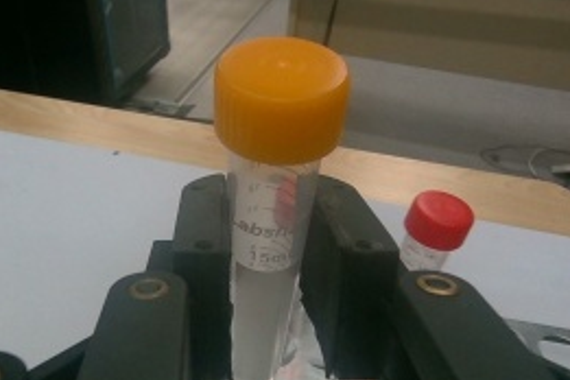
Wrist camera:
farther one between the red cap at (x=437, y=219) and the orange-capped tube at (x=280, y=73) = the red cap
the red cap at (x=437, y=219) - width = 2 centimetres
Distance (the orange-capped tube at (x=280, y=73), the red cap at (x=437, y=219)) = 12 centimetres
